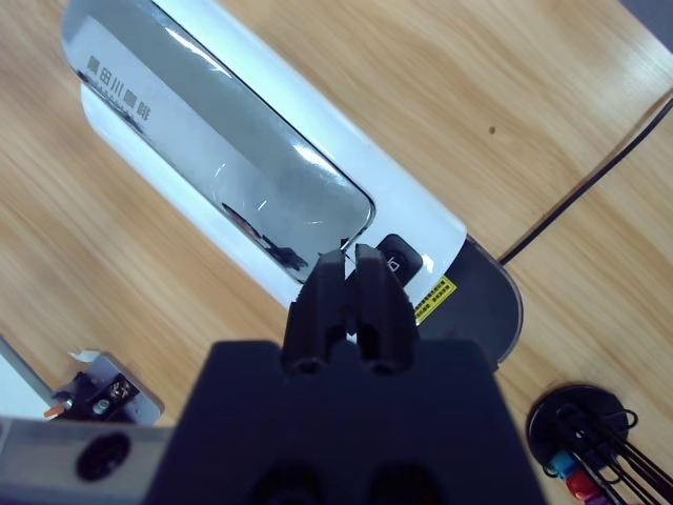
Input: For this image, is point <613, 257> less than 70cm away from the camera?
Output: yes
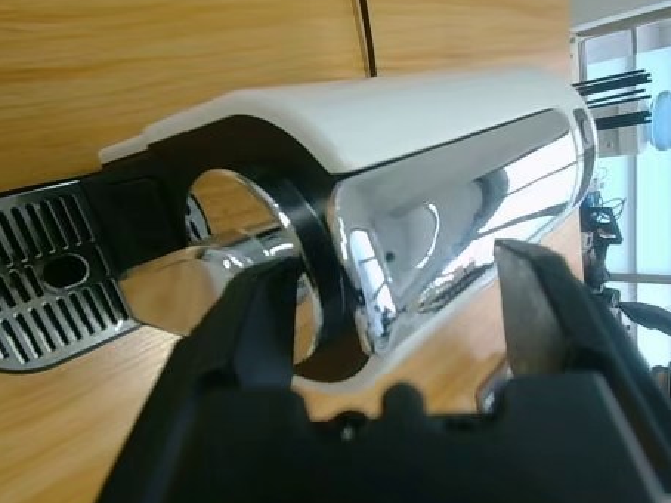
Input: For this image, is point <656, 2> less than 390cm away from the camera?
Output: yes
